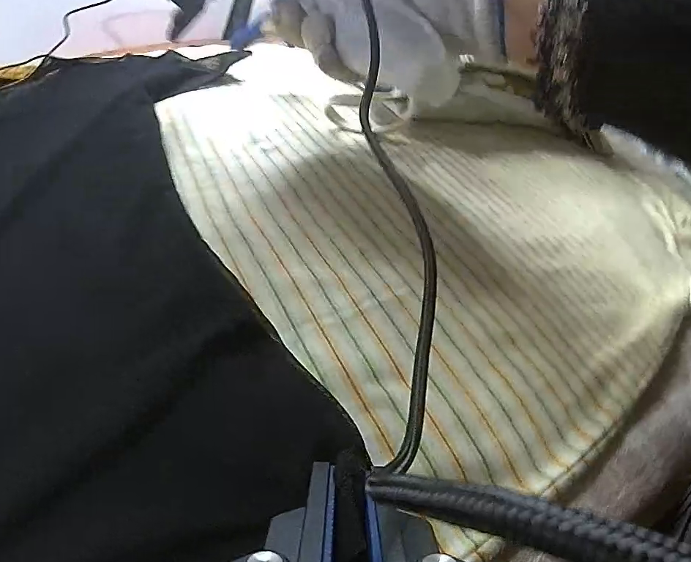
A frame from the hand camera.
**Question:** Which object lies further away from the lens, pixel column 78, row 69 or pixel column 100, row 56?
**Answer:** Pixel column 100, row 56.

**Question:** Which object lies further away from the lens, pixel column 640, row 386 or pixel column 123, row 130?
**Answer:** Pixel column 123, row 130.

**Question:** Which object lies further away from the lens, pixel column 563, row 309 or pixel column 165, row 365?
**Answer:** Pixel column 563, row 309.

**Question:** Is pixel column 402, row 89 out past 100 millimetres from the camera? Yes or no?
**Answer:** Yes.

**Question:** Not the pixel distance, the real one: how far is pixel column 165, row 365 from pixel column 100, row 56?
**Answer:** Approx. 472 millimetres.

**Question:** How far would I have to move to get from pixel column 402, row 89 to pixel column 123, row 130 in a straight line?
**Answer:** Approx. 174 millimetres.

